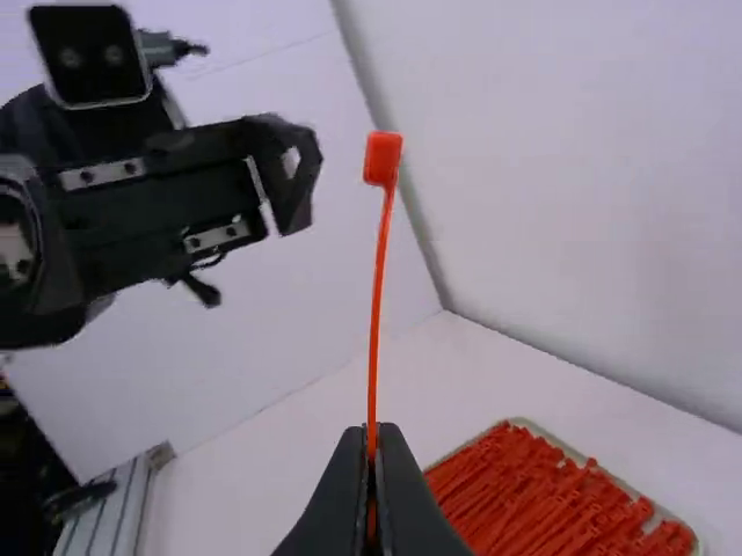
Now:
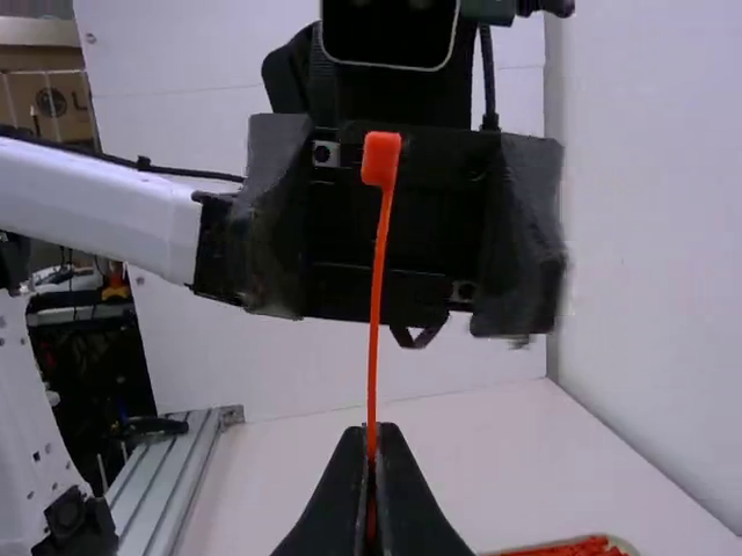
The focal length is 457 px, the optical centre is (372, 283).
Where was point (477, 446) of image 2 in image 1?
[394, 392]
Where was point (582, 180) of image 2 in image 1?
[409, 123]
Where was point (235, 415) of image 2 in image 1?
[165, 452]
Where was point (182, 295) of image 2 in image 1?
[62, 358]
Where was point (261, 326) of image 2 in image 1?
[157, 358]
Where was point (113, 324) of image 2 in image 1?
[14, 418]
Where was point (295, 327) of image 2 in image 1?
[192, 347]
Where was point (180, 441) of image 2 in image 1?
[111, 500]
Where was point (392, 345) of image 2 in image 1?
[293, 331]
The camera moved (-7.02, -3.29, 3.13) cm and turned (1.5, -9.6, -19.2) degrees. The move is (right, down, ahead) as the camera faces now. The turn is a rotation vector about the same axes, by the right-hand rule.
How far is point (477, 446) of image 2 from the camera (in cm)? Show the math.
Same point in image 1: (394, 392)
Lens distortion: small
Without the rotation = (394, 392) rotated by (-1.5, 9.6, 19.2) degrees = (431, 420)
Shift in x = 431 − 477 = -46 px
Pixels from centre = 431 − 372 = 59 px
Depth = (focal length × move right − pixels from centre × move ahead) / shift = (457 × (-7.02) − 59 × 3.13) / (-46) = (-3208.14 − 184.67) / (-46) = -3392.81 / (-46) = 73.8 cm
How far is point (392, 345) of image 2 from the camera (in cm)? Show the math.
Same point in image 1: (293, 331)
Lens distortion: small
Without the rotation = (293, 331) rotated by (-1.5, 9.6, 19.2) degrees = (356, 326)
Shift in x = 356 − 392 = -36 px
Pixels from centre = 356 − 372 = -16 px
Depth = (focal length × move right − pixels from centre × move ahead) / shift = (457 × (-7.02) − (-16) × 3.13) / (-36) = (-3208.14 − (-50.08)) / (-36) = -3158.06 / (-36) = 87.7 cm
